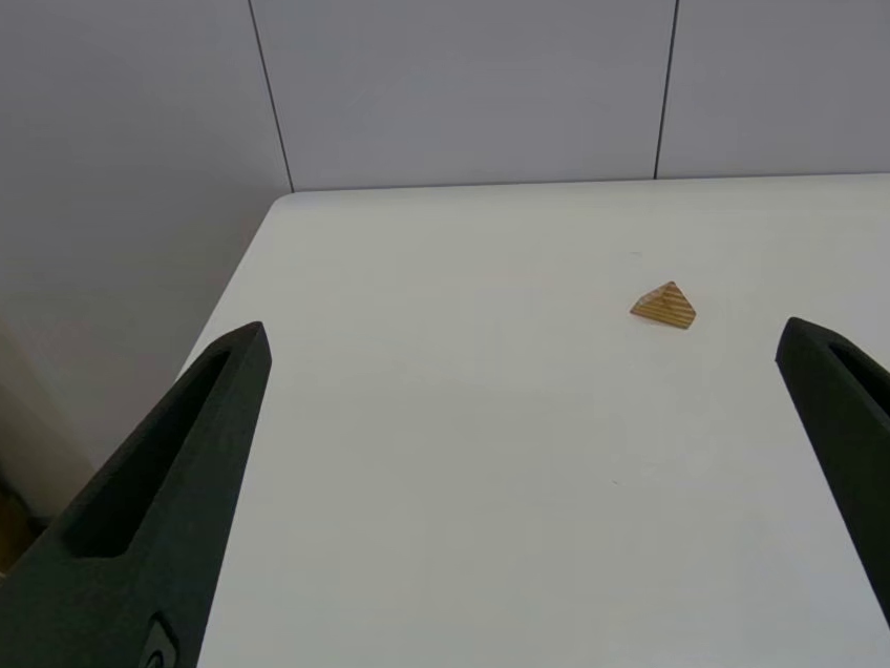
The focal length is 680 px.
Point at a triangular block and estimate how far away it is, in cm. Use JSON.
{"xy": [663, 305], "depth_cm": 54.6}
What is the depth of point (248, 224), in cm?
75.6
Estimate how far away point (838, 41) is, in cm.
63.6
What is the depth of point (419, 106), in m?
0.674
